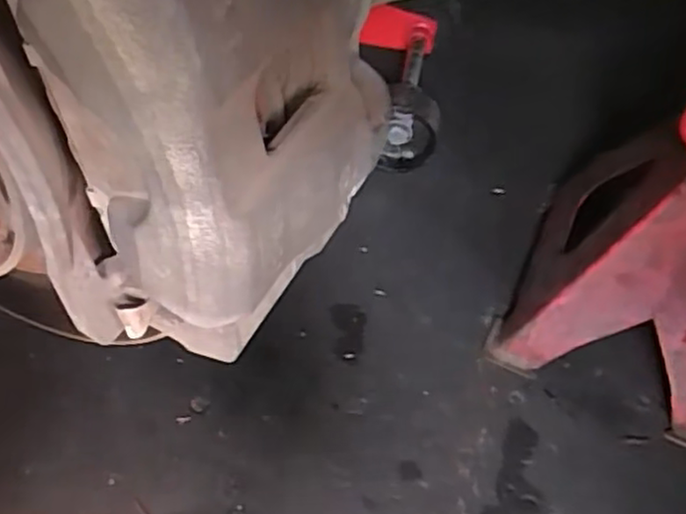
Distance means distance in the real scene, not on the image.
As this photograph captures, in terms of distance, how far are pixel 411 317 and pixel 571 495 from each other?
0.673 feet

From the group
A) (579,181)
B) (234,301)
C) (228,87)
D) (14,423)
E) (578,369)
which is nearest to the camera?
(228,87)

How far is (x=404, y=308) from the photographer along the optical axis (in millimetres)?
713

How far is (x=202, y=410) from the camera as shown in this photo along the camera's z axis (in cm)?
60.0

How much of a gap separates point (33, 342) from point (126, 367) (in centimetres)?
9.8

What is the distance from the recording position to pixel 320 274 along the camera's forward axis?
696mm

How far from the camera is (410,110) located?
783mm

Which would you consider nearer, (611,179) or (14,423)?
(14,423)

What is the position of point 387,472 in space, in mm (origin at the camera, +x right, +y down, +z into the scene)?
(33, 178, 593)

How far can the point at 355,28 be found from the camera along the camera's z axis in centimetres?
29.0

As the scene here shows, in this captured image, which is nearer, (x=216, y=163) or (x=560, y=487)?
(x=216, y=163)

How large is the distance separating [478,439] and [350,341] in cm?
14.0

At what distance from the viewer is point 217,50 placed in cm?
18.1

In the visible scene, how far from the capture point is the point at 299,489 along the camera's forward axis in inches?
22.47

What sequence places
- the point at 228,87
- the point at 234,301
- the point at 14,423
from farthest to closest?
the point at 14,423
the point at 234,301
the point at 228,87

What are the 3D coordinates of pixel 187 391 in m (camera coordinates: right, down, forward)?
(-0.139, 0.119, 0.609)

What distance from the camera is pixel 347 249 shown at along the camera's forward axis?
0.728 meters

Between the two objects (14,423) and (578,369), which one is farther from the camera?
(578,369)

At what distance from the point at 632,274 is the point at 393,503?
0.267 metres

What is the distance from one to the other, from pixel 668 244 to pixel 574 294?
0.082 meters

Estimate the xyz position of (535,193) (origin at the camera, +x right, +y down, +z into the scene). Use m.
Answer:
(0.208, -0.070, 0.839)

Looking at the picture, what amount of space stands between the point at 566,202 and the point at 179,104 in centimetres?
65.9

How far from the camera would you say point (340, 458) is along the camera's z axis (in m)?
0.594
